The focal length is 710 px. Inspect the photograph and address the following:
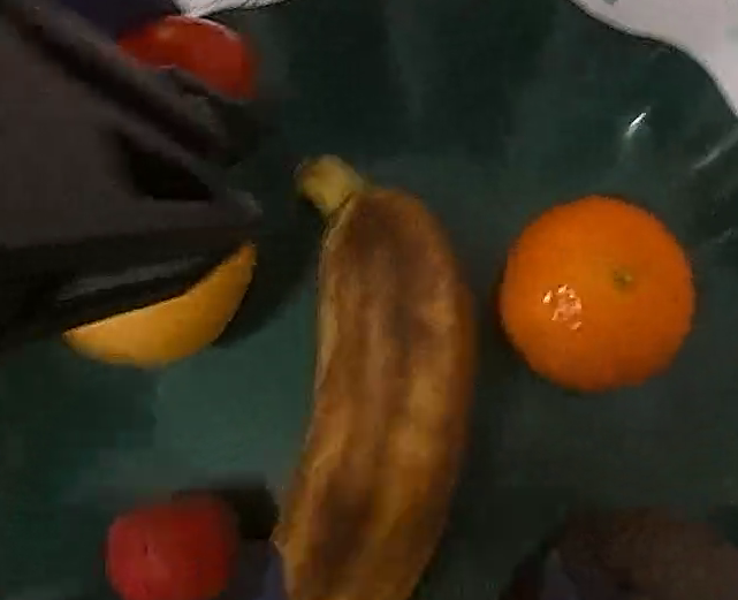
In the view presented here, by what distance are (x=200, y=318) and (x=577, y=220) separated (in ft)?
0.287

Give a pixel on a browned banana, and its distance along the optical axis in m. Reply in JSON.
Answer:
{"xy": [382, 435], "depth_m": 0.142}

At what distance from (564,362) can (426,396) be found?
35 millimetres

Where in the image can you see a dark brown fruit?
[654, 598]

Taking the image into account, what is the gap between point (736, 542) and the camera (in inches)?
5.99

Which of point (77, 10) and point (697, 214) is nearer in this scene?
point (77, 10)

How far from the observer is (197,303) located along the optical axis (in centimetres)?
15.2

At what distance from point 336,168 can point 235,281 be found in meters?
0.047

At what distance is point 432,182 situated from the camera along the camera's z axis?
190mm

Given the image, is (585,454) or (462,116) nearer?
(585,454)

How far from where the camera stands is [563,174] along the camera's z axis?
0.608ft

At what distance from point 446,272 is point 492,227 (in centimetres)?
3.8

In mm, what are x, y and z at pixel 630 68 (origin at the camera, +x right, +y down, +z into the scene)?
(71, -66, 179)

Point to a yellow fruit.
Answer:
(170, 320)

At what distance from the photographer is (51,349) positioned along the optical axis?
0.592ft

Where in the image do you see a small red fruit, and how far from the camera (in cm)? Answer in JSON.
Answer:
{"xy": [170, 554], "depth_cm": 15.1}

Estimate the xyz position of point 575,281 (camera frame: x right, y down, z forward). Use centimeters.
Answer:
(4.5, -0.5, 15.0)

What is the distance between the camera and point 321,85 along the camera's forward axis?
0.634 feet

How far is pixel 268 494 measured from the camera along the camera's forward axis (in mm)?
176

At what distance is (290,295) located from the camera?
187mm

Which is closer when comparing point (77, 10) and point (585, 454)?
point (77, 10)
